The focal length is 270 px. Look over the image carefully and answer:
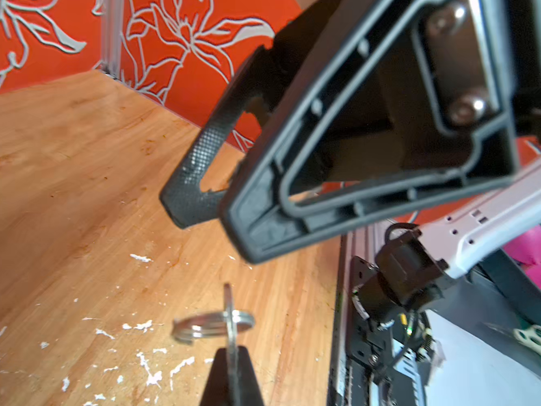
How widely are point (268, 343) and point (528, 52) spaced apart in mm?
359

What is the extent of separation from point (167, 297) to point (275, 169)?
1.104 feet

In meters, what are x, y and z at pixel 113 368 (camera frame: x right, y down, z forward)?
(-0.166, 0.164, 0.265)

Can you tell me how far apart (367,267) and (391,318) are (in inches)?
4.75

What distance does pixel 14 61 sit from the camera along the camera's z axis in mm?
470

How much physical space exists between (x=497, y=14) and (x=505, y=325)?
0.747 meters

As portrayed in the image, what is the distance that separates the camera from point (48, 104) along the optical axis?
0.483m

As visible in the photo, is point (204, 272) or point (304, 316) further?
point (304, 316)

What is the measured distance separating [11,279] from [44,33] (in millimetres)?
507

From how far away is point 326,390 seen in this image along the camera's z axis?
1.179 ft

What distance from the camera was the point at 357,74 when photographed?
6.5 cm

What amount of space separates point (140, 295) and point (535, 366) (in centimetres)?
71.8

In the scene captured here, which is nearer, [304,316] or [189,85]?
[304,316]

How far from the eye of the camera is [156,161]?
51.0cm

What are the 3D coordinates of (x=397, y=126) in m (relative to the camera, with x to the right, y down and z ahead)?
(0.037, -0.021, 0.088)

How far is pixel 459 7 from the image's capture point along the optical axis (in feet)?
0.230

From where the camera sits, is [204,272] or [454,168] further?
[204,272]

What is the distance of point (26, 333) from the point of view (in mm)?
247

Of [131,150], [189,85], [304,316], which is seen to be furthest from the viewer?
[189,85]

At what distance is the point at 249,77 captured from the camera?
11.5cm

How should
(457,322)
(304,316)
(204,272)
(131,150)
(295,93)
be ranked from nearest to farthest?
1. (295,93)
2. (204,272)
3. (304,316)
4. (131,150)
5. (457,322)

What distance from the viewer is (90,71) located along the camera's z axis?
24.59 inches

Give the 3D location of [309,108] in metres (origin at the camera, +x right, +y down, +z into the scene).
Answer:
(0.008, -0.020, 0.063)
